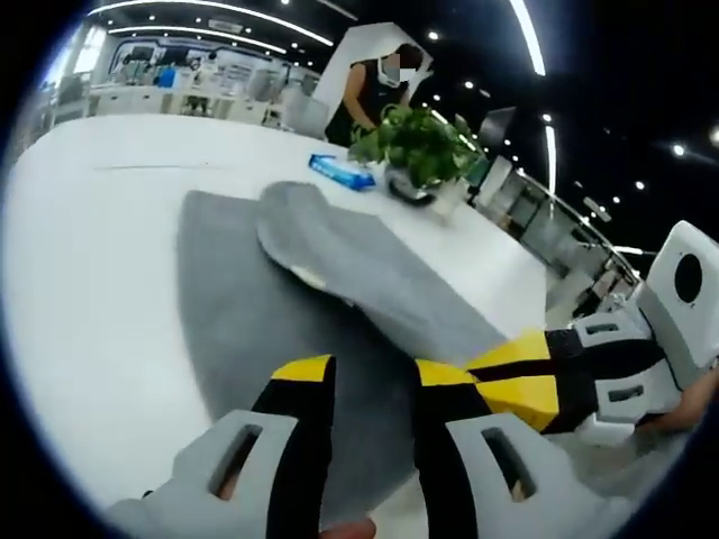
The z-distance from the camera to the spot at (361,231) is 37.1 centimetres.
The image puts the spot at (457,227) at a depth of 75.4 centimetres.
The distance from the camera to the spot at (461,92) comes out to 350.7 centimetres.
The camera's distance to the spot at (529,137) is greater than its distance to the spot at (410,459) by 338.9 centimetres.
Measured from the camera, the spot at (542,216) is 450.6 centimetres away.
